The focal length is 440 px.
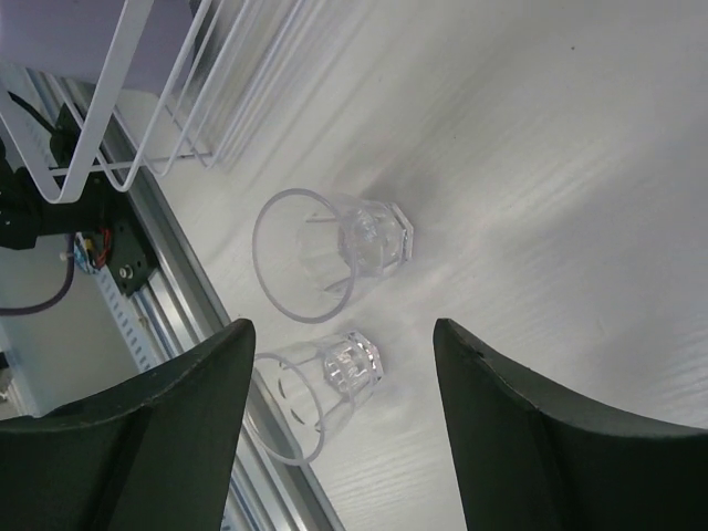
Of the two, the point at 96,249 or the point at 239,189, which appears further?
the point at 96,249

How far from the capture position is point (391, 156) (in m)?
0.24

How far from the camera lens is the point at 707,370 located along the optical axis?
17.8 centimetres

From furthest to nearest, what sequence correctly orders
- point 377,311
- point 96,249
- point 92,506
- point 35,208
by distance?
point 96,249 > point 35,208 > point 377,311 > point 92,506

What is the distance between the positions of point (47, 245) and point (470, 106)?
0.55 m

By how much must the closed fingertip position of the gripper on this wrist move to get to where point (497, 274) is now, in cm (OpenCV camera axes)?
(7.7, -1.7, 7.3)

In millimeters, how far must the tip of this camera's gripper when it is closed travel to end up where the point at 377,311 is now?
123

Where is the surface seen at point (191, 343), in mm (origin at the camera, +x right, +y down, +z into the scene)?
(-148, 68, 395)

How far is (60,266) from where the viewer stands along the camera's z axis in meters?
0.53

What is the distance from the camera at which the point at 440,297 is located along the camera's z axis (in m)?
0.24

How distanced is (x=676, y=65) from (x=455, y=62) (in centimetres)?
9.2

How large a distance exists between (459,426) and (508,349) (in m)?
0.12

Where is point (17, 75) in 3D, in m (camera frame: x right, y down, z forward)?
(-0.389, -0.223, 0.495)

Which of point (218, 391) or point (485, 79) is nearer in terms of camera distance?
point (218, 391)

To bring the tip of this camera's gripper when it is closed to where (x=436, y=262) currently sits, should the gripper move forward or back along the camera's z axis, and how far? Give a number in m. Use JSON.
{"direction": "forward", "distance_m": 0.092}

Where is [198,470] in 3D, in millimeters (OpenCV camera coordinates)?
(-34, 44, 95)

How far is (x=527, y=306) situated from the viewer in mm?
217

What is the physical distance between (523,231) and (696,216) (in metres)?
0.07

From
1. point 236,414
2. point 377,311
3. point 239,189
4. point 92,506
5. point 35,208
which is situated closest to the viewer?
point 92,506

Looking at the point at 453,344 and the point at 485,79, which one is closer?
the point at 453,344

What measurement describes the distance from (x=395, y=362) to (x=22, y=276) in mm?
600

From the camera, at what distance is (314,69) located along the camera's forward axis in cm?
26.4

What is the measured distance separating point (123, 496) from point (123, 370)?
48.0cm

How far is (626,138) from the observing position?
0.590 feet

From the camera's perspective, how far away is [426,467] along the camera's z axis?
271mm

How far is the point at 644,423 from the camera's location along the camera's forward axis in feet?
0.23

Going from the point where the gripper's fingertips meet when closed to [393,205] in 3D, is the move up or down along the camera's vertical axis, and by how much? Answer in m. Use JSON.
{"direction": "up", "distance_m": 0.057}
